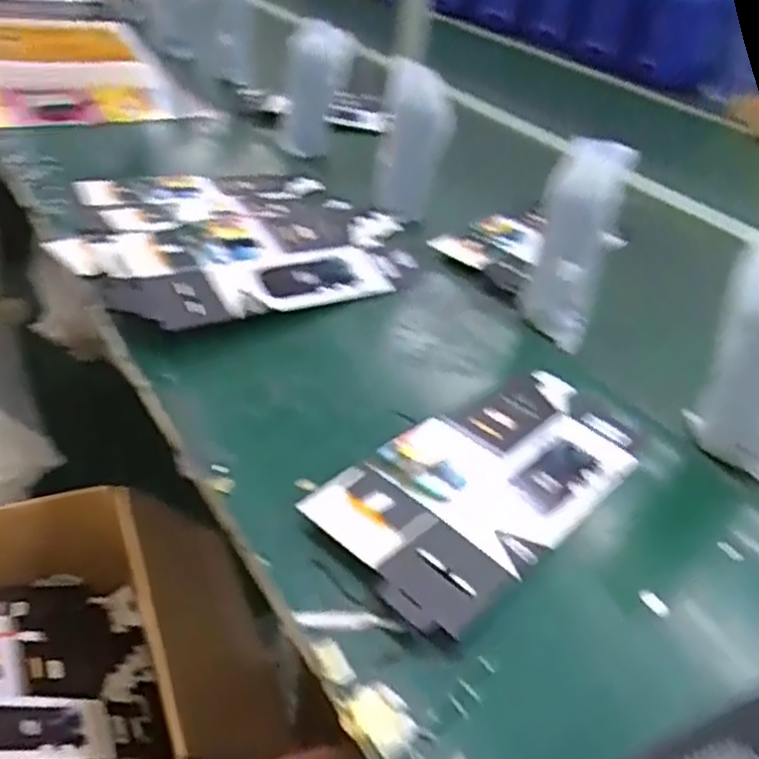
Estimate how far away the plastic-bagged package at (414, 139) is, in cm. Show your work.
Endpoints: (426, 66), (404, 221)
Physical size ~ 23.6 cm
Size in pixels = sqrt((426 - 404)**2 + (221 - 66)**2) = 157 px
Focal length ~ 720 px
Distance = focal length * physical size / size in pixels = 720 * 23.6 / 157 = 108.2 cm
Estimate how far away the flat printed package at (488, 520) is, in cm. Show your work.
Endpoints: (387, 606), (601, 408)
Physical size ~ 23.8 cm
Size in pixels = sqrt((601 - 387)**2 + (606 - 408)**2) = 292 px
Distance = focal length * physical size / size in pixels = 720 * 23.8 / 292 = 58.7 cm
